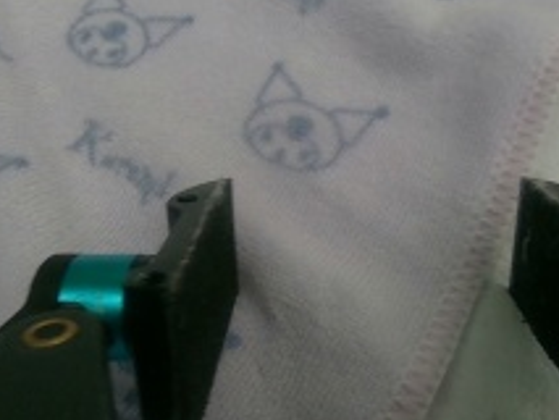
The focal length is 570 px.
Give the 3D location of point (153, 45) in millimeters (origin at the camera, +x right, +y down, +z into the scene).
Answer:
(-31, -40, 141)

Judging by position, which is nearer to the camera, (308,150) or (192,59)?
(308,150)

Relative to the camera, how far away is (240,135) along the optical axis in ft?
0.398

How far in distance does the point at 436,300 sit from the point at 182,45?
0.289ft

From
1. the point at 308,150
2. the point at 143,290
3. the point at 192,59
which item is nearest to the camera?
the point at 143,290

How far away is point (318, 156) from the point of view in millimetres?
115

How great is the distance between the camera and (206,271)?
8.1 cm

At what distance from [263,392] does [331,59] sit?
0.253 feet

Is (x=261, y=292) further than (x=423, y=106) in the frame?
No

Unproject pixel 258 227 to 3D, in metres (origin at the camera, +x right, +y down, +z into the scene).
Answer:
(-0.004, 0.003, 0.104)

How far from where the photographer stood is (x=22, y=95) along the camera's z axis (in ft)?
0.444

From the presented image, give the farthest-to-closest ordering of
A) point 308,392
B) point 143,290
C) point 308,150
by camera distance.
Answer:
1. point 308,150
2. point 308,392
3. point 143,290

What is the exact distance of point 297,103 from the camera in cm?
12.5

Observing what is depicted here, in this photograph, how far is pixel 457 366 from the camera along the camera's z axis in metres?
0.101

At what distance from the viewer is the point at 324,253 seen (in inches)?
3.92

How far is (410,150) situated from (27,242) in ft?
0.242

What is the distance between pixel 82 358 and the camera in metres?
0.065

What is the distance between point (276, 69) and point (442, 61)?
0.124 ft

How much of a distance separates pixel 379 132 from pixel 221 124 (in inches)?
1.33

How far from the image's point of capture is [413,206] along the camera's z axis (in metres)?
0.103

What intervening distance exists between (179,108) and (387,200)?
52 mm

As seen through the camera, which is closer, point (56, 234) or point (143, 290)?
point (143, 290)

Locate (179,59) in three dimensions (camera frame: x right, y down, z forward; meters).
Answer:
(-0.024, -0.036, 0.138)
